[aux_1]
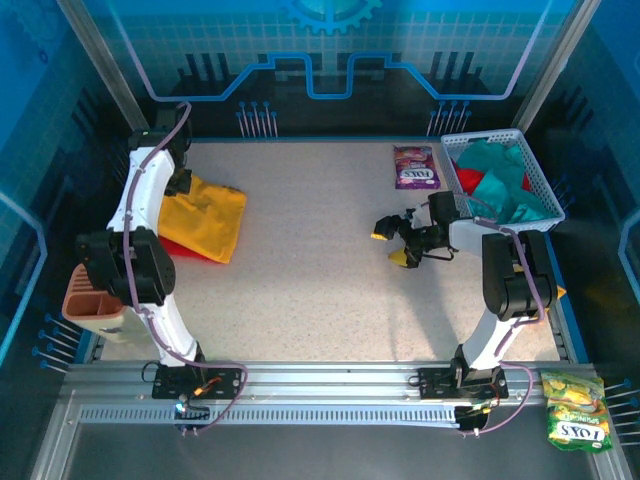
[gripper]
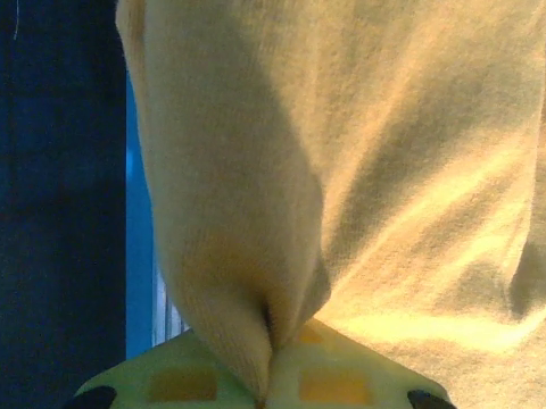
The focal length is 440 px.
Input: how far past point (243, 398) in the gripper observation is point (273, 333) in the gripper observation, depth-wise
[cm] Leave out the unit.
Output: 2.0
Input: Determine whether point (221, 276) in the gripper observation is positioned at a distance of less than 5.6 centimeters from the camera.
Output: No
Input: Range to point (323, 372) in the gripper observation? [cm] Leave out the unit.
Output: 7.2
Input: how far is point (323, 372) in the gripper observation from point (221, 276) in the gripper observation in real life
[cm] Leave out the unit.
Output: 2.2
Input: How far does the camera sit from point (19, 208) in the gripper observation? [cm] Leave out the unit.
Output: 27.0
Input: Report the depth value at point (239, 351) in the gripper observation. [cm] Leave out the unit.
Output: 7.0
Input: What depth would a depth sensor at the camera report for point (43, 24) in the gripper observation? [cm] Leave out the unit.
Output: 25.7
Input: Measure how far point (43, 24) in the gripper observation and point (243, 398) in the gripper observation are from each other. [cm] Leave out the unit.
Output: 27.4
